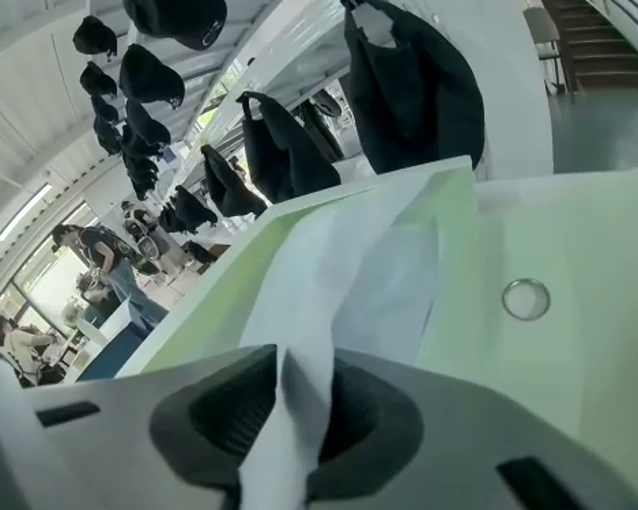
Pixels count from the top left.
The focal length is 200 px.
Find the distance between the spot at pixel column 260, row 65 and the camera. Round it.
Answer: 25cm
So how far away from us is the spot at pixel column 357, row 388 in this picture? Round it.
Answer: 7cm
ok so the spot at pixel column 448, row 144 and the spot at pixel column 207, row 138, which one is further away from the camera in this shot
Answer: the spot at pixel column 207, row 138
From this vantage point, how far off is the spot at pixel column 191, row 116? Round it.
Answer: 117cm
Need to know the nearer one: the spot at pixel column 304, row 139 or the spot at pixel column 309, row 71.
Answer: the spot at pixel column 304, row 139
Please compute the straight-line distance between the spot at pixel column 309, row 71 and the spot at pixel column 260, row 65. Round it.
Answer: 35cm
